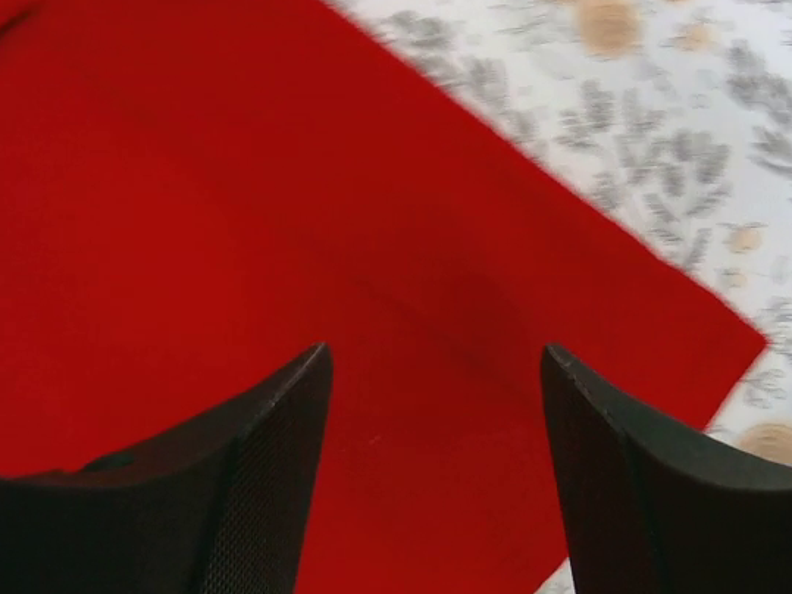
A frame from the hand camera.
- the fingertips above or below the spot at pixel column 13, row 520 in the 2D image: above
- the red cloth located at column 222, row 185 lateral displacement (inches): 4.1 to the left
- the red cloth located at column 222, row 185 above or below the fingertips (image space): above
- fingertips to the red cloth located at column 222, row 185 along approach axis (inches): 5.1
